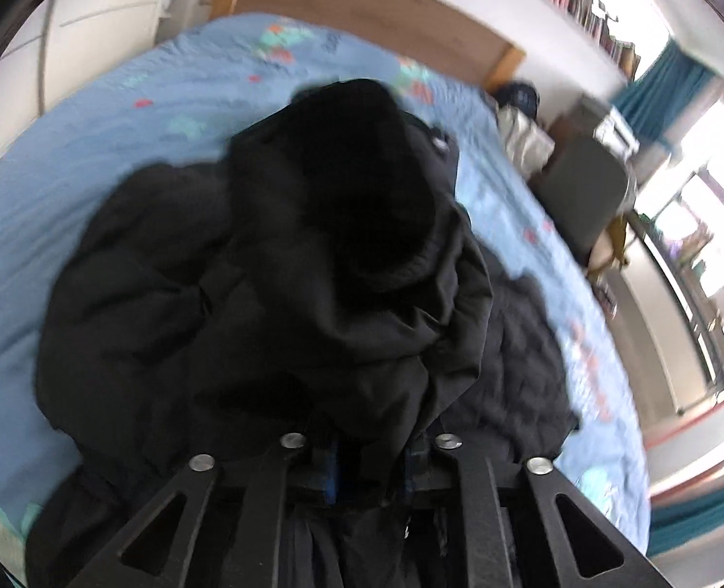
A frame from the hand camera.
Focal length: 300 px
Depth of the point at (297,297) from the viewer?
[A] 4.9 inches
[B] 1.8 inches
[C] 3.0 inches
C

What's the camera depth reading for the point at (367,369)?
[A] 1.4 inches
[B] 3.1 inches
B

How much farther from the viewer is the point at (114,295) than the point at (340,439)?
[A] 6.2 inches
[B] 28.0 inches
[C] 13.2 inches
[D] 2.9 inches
D

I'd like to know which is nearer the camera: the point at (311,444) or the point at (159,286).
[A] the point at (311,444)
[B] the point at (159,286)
A

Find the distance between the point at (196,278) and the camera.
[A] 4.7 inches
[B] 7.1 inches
B

